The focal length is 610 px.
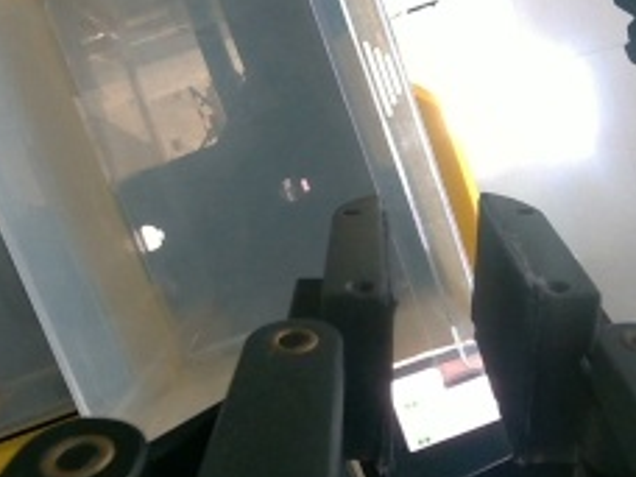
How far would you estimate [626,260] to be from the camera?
243.7 cm

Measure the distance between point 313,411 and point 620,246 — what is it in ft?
8.768

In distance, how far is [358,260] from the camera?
8.8 centimetres

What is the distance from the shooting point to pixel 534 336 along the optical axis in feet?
0.242

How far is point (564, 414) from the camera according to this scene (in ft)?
0.250

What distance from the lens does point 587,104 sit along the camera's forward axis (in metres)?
2.245

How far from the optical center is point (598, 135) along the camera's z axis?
227.8 cm

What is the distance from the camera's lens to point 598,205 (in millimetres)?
2364

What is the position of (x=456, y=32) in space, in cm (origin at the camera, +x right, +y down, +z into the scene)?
(52.2, -77.9, 221.7)

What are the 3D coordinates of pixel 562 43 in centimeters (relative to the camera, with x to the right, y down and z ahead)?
(92.2, -73.8, 218.2)

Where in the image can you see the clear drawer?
(135, 135)

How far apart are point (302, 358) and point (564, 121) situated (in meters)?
2.453

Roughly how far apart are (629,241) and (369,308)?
266.0 centimetres

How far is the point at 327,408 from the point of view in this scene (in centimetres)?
6.3

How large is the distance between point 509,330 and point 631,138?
2537mm
